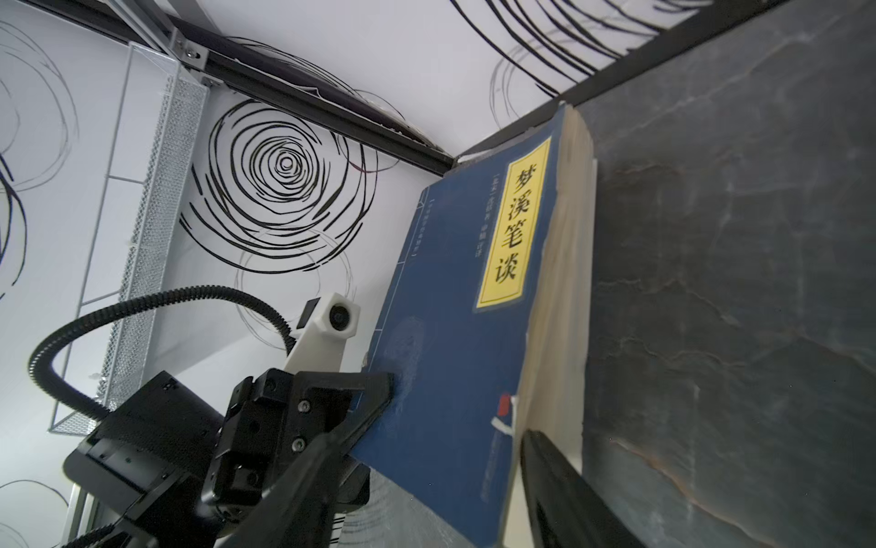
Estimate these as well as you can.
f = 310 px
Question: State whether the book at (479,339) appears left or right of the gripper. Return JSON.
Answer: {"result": "right"}

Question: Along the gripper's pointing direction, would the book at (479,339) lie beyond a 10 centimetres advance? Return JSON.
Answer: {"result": false}

